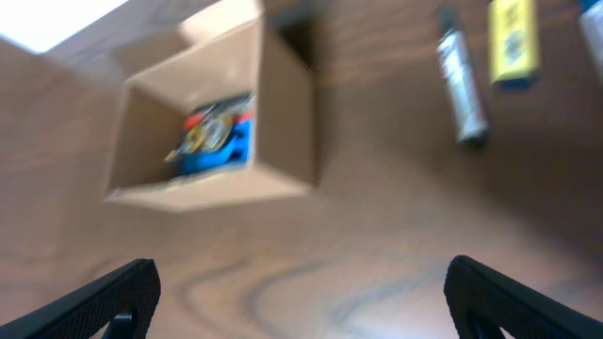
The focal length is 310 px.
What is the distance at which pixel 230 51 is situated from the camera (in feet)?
0.981

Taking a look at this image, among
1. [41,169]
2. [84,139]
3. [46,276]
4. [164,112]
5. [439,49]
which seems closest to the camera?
[439,49]

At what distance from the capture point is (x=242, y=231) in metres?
0.331

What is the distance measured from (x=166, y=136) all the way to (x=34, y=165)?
48.0 centimetres

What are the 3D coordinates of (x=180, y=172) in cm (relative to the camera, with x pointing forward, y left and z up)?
(37.6, 14.6, -0.6)

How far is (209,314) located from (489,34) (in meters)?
0.378

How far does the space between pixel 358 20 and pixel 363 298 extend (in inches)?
11.12

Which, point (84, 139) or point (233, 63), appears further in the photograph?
point (84, 139)

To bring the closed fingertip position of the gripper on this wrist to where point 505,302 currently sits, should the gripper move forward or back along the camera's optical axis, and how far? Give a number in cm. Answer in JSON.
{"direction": "back", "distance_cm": 2.6}

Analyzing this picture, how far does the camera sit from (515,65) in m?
0.239

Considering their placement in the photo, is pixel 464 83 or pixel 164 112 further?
pixel 164 112

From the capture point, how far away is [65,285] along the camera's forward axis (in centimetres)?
46.7

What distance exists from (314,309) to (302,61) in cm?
26.3

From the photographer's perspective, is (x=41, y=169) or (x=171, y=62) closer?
(x=171, y=62)

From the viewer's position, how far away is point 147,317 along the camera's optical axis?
9.1 cm

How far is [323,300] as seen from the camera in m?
0.268

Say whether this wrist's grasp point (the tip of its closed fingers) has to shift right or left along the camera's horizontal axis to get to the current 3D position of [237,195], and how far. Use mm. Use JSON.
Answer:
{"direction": "left", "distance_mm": 61}

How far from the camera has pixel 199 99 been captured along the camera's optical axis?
380mm

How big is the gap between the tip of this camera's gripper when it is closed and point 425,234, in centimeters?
18.0

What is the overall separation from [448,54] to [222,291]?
1.034ft

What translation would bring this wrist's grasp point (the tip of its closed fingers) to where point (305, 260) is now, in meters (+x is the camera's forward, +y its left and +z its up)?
(0.191, -0.007, -0.051)

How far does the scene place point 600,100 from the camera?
0.692 ft

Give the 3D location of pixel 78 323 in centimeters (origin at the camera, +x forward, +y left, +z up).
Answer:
(6.4, 4.7, -3.3)

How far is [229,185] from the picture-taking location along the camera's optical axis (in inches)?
10.43

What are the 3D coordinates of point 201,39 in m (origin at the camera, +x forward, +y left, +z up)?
(0.433, 0.139, 0.184)

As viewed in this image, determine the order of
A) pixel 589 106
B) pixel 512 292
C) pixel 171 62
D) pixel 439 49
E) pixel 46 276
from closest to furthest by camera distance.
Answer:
pixel 512 292
pixel 589 106
pixel 439 49
pixel 171 62
pixel 46 276
